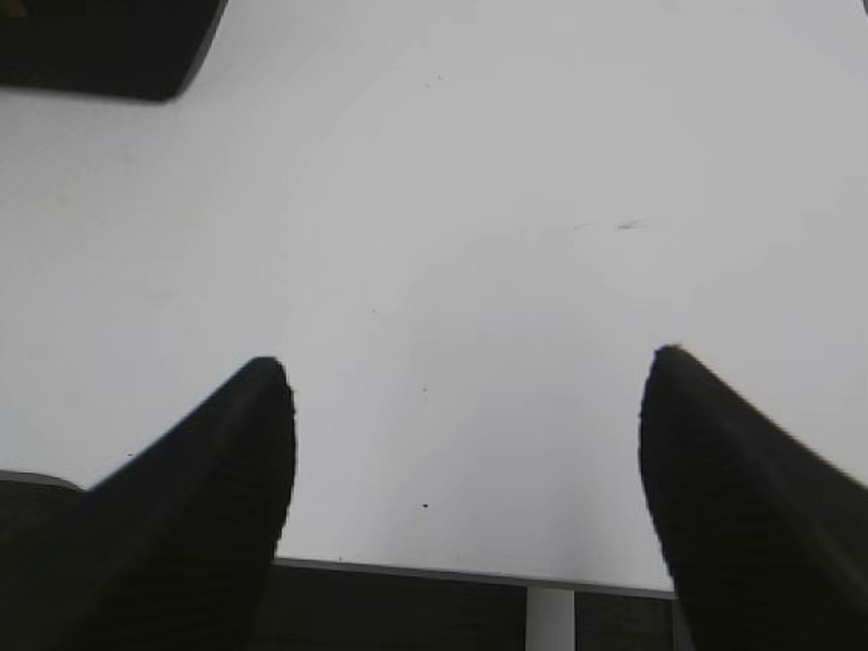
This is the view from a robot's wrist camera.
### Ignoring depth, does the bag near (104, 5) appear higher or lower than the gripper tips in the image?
higher

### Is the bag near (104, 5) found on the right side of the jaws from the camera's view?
no

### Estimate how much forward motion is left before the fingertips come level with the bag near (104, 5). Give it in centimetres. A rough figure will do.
approximately 33 centimetres

